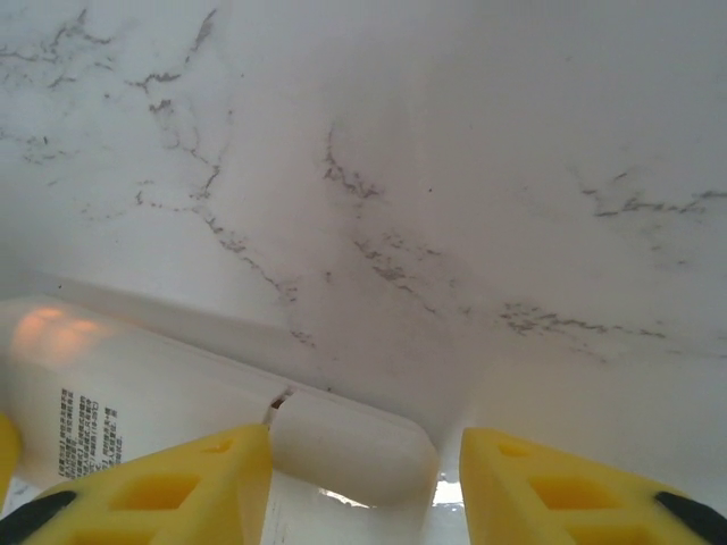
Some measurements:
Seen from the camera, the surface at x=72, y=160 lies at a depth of 12.4 centimetres.
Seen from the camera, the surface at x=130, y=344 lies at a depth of 11.2 centimetres.
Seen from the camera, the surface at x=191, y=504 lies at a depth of 6.1 centimetres.
